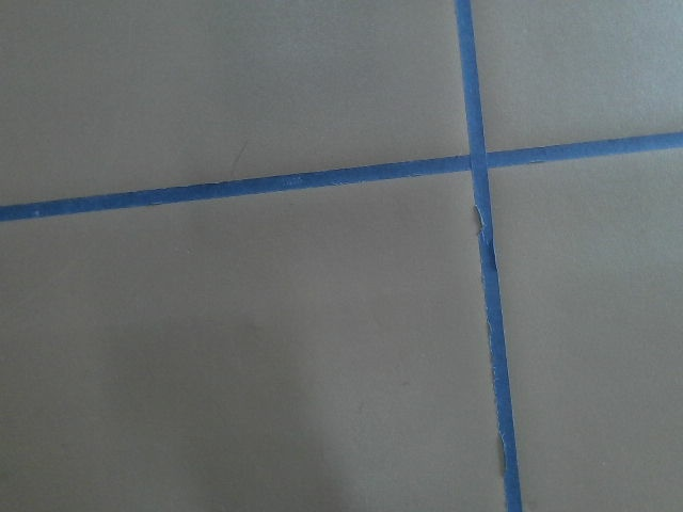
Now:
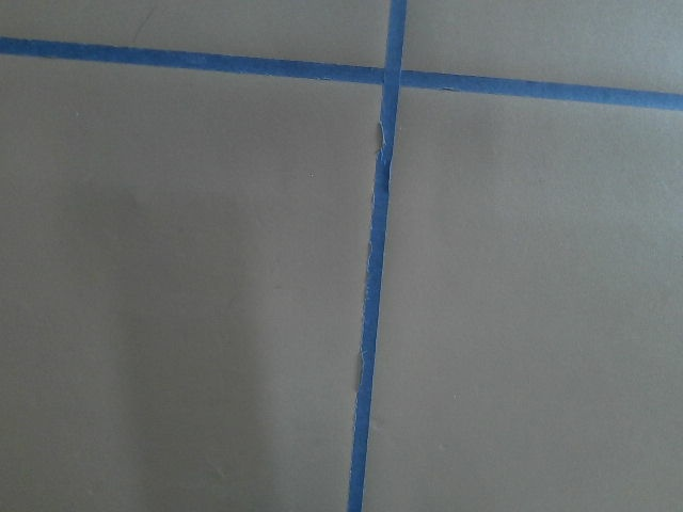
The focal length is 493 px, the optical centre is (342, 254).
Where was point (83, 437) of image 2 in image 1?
out of view
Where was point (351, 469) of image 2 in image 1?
out of view
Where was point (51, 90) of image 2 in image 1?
[161, 234]
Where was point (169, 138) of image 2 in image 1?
[277, 258]
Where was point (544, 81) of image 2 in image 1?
[625, 137]
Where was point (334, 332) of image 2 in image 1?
[469, 419]
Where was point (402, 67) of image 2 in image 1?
[487, 150]
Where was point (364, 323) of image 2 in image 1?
[497, 404]
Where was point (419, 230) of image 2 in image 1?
[535, 301]
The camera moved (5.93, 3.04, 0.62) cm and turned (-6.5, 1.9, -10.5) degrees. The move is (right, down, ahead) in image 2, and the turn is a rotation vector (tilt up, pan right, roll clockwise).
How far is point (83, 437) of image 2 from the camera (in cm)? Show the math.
In image 1: out of view, so can't triangulate
Estimated depth ~ 33.3 cm
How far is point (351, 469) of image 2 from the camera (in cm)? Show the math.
In image 1: out of view, so can't triangulate
Estimated depth ~ 34.1 cm
